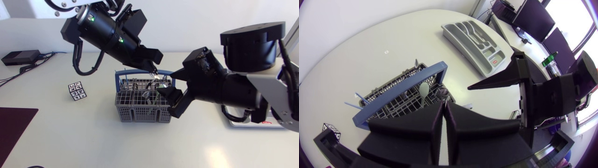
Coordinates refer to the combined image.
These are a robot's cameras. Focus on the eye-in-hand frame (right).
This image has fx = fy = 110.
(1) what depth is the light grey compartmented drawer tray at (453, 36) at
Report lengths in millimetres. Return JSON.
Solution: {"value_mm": 497}
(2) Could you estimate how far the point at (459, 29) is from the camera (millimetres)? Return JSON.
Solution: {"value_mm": 545}
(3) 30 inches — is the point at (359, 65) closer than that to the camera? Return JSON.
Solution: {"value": true}
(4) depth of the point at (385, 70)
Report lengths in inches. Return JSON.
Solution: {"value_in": 15.1}
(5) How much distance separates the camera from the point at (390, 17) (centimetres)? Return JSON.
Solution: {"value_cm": 55.5}
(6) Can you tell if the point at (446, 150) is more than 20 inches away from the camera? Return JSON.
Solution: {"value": false}
